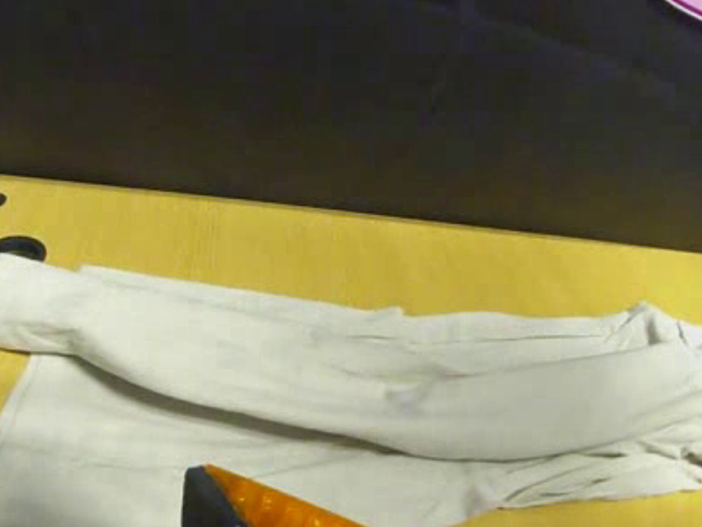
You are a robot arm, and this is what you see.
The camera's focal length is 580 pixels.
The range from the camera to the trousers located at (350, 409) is 37 cm.
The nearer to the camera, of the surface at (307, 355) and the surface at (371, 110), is the surface at (307, 355).
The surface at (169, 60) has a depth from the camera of 41 cm.
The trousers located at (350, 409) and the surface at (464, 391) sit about 10 cm from each other.
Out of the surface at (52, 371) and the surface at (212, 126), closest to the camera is the surface at (52, 371).
